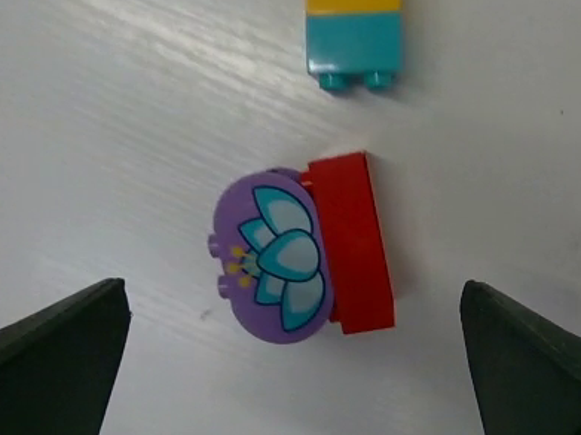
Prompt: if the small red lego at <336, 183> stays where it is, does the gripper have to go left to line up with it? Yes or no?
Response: No

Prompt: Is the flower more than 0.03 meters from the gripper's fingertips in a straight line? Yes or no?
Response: Yes

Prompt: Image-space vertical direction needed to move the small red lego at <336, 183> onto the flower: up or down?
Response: Down

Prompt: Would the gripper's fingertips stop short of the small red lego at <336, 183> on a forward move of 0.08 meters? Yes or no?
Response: No

